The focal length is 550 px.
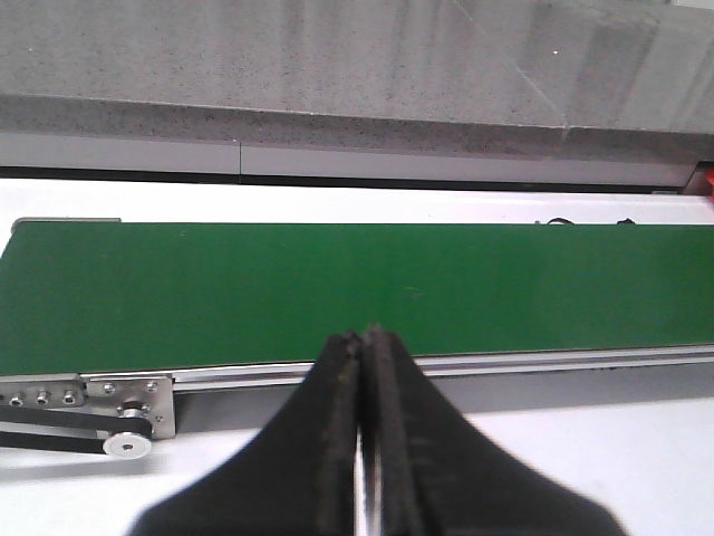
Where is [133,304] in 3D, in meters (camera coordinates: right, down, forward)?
(-0.156, 0.042, 0.382)

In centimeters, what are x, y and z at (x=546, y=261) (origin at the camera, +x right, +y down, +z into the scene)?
(16.3, 1.6, 47.5)

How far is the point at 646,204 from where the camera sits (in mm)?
711

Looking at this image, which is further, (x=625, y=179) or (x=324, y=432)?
(x=625, y=179)

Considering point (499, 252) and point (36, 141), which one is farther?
point (36, 141)

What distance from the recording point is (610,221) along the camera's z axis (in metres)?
0.670

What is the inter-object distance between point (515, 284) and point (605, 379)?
121 mm

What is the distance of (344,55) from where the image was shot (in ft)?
2.398

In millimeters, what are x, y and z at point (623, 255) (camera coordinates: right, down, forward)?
(238, 11, 494)

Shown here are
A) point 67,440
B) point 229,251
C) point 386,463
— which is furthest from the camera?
point 229,251

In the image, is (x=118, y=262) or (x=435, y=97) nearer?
(x=118, y=262)

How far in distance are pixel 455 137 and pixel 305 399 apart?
572 millimetres

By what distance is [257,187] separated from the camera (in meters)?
0.633

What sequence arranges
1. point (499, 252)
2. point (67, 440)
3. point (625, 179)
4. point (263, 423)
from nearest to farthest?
point (67, 440) < point (263, 423) < point (499, 252) < point (625, 179)

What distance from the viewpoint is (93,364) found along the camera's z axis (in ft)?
1.117

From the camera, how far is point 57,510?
337mm

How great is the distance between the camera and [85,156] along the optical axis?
0.593m

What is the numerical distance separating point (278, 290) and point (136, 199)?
262 mm

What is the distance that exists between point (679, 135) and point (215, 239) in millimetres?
570

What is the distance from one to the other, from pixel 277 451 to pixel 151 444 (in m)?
0.313

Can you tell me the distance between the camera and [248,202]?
1.994ft

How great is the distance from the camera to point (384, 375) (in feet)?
0.317

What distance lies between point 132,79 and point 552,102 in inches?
19.58
